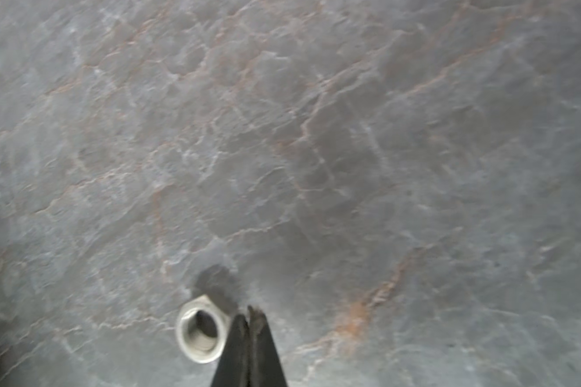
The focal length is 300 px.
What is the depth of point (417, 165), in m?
0.115
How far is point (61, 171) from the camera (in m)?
0.165
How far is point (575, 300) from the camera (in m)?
0.098
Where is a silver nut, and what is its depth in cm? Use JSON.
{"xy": [204, 321], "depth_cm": 13.2}
